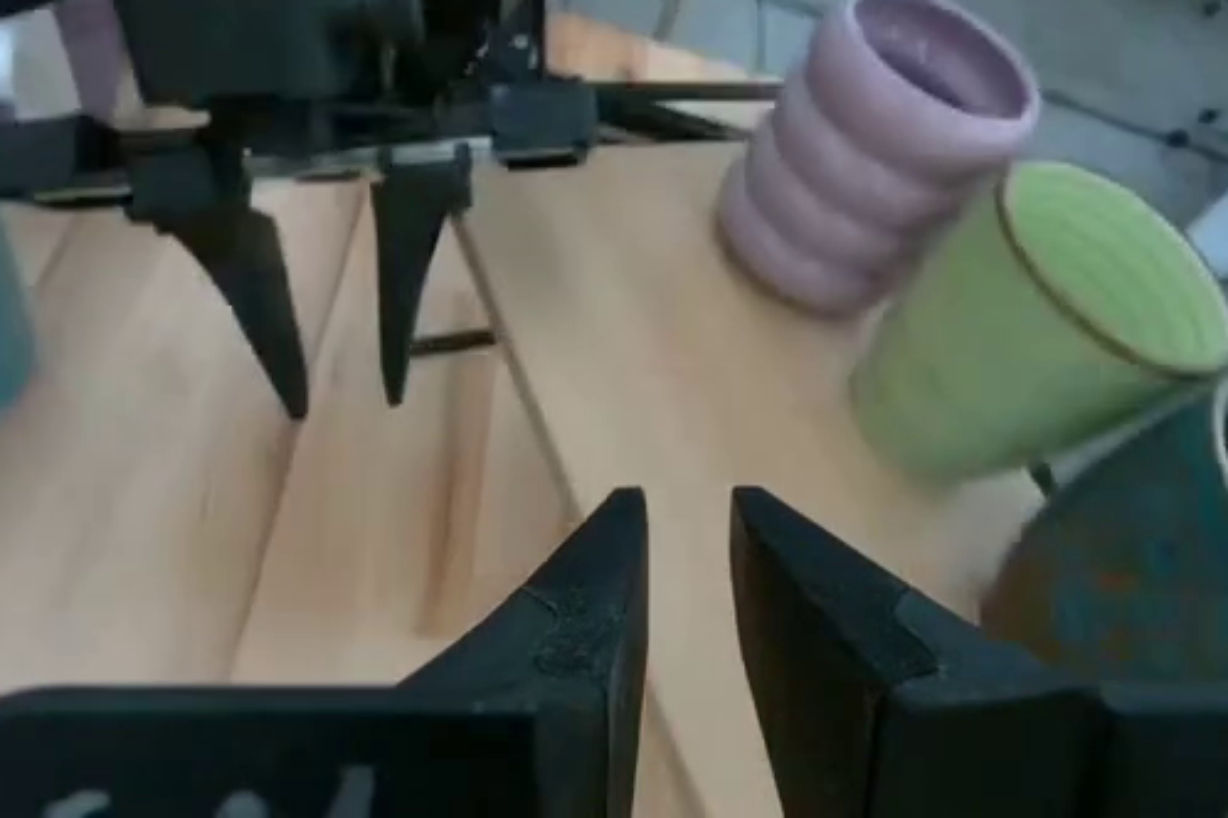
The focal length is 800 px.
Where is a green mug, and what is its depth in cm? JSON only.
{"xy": [1056, 321], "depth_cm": 22.1}
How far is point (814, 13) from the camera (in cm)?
260.0
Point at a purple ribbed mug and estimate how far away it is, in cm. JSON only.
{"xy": [903, 119], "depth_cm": 26.0}
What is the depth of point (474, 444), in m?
0.420
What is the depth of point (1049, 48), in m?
2.979
